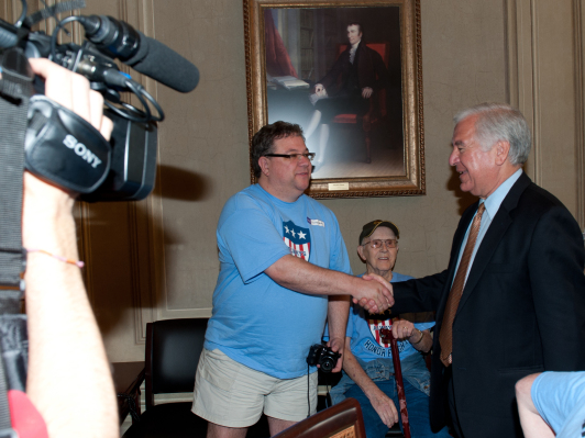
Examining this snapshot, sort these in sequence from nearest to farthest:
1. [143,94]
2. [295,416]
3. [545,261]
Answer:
[143,94] → [545,261] → [295,416]

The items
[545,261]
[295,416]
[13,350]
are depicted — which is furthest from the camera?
[295,416]

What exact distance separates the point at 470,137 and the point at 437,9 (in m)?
1.69

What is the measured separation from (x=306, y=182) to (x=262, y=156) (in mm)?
255

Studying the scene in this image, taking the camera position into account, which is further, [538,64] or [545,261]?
[538,64]

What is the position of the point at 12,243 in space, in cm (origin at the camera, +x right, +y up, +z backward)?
(-31, -3, -64)

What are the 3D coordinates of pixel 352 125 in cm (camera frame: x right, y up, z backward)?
(37, 58, -350)

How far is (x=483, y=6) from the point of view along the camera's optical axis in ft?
11.6

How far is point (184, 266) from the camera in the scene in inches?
140

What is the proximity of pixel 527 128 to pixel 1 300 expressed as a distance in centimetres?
202

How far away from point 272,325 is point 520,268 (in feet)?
3.55

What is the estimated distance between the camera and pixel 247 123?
351cm

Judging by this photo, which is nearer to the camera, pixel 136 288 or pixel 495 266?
pixel 495 266

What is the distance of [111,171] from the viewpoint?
0.90 meters

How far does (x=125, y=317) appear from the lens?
3525 mm

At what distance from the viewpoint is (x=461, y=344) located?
6.49ft

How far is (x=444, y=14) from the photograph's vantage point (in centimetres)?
353

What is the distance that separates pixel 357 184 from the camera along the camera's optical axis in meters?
3.50

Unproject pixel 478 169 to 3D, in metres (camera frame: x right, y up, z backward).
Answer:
(0.72, 0.19, -2.16)

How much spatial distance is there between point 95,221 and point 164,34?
1.21 metres

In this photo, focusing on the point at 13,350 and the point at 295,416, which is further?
the point at 295,416

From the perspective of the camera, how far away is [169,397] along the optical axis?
11.4ft

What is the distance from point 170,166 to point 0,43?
2.81 m
